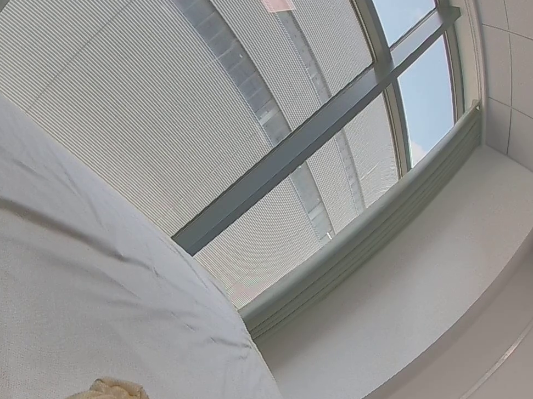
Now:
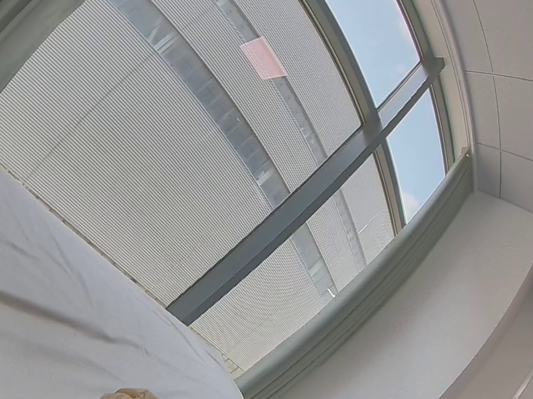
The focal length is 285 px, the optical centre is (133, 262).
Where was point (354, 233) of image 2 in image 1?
[355, 178]
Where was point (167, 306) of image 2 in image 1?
[170, 236]
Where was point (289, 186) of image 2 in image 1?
[290, 124]
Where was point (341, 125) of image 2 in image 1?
[349, 62]
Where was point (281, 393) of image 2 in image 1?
[276, 330]
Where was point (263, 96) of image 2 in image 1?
[268, 30]
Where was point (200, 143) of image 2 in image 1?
[203, 74]
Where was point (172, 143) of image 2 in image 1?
[175, 73]
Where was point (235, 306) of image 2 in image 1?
[234, 241]
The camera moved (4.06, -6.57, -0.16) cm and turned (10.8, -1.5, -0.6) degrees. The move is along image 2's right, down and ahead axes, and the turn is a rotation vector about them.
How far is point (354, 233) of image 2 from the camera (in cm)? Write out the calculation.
Same point in image 1: (355, 178)
Lens distortion: too large to triangulate
Estimated depth ≈ 154.9 cm
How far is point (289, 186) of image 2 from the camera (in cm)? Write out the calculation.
Same point in image 1: (290, 124)
Lens distortion: too large to triangulate
Estimated depth ≈ 142.4 cm
